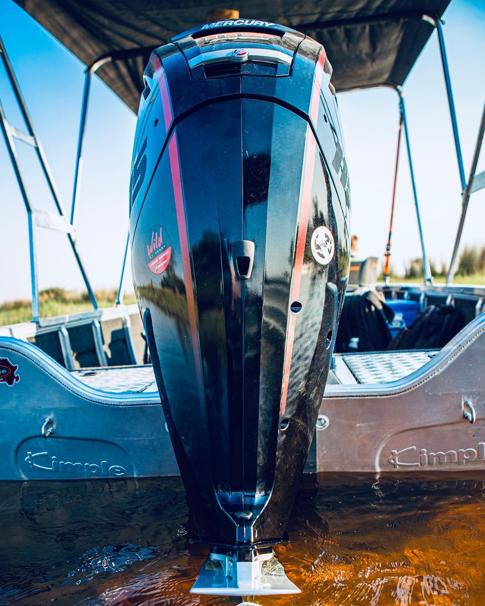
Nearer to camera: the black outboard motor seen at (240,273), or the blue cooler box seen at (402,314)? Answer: black outboard motor
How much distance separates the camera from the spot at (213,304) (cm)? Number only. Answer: 106.2
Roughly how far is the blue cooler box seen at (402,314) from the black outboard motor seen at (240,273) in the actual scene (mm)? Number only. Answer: 2439
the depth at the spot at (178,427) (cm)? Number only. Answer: 113.7
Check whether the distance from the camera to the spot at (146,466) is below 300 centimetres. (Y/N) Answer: Y
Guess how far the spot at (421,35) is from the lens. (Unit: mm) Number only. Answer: 2605
